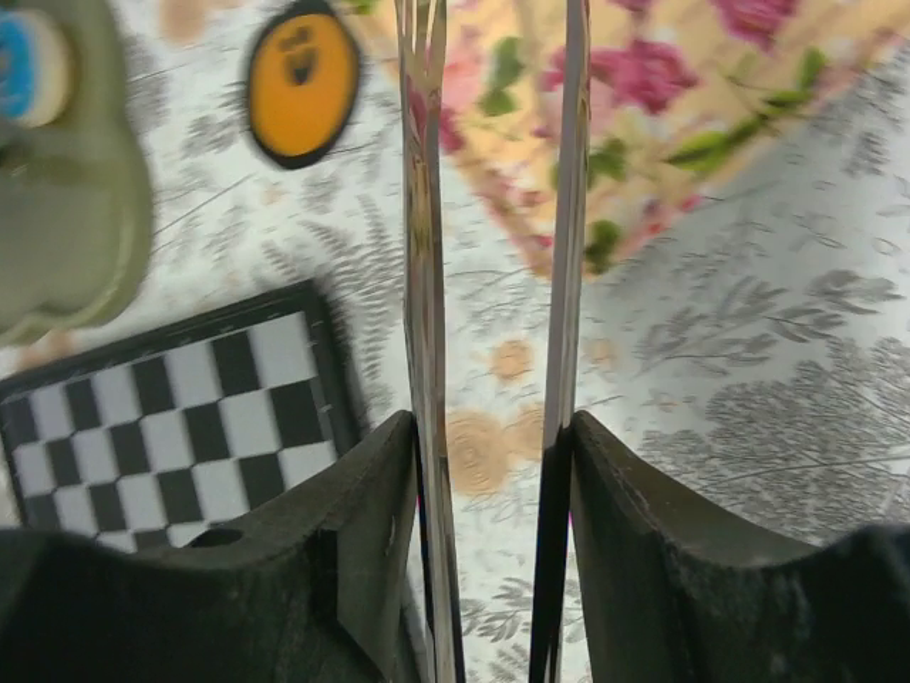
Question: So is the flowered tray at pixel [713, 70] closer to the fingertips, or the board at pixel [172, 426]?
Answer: The flowered tray.

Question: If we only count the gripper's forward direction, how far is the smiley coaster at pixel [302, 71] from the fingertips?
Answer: 24.6 centimetres.

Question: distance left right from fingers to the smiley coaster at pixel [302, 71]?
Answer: 10.4 centimetres left.

